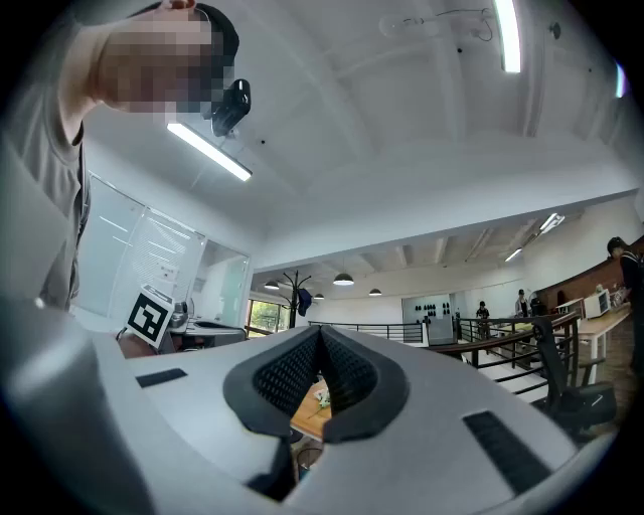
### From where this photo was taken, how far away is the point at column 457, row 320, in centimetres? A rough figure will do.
Around 456 cm.

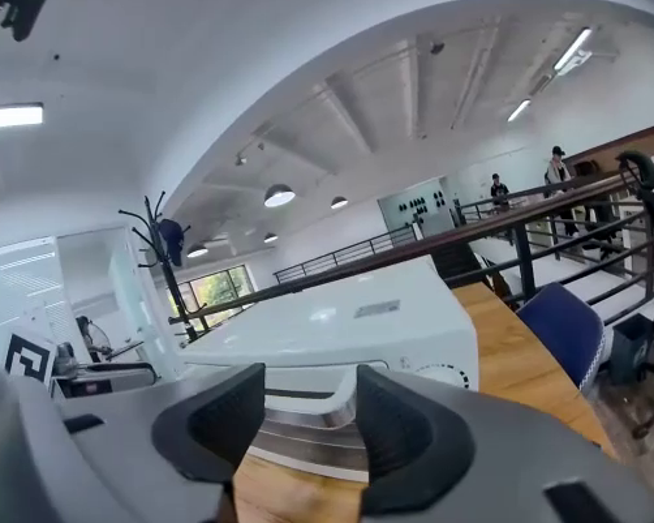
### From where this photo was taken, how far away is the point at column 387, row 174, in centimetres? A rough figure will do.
Around 542 cm.

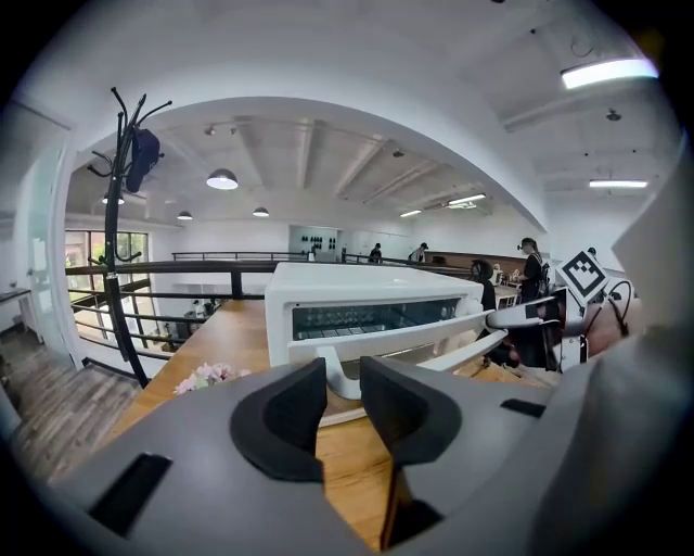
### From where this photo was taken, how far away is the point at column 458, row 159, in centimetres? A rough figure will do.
Around 124 cm.

